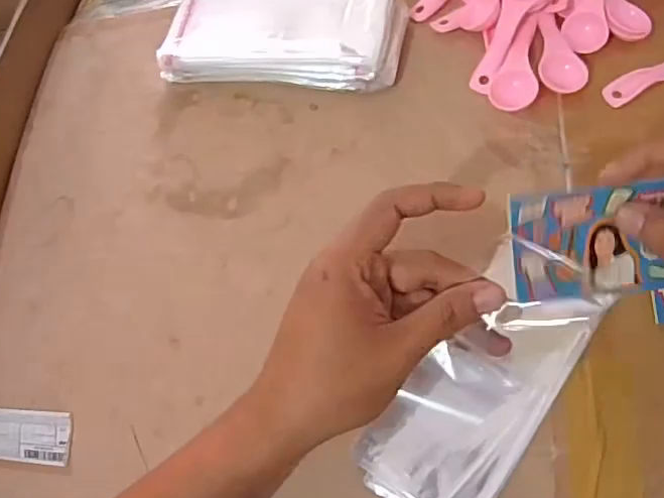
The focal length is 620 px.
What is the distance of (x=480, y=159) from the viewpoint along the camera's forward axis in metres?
0.412

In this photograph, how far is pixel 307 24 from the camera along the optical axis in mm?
450

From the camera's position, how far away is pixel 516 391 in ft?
1.153

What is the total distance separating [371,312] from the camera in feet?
0.957

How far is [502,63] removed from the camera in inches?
16.75

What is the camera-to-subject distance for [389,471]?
35.4 cm

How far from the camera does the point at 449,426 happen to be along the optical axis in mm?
352

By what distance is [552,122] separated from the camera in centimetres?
41.6

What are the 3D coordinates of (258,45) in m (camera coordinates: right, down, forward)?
(-0.059, -0.153, 0.452)

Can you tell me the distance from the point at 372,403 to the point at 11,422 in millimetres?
298

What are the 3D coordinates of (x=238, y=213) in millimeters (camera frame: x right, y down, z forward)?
(-67, -25, 438)

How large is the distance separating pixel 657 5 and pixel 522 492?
0.397m

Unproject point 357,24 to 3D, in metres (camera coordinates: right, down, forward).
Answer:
(0.015, -0.167, 0.442)

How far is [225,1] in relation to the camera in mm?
477
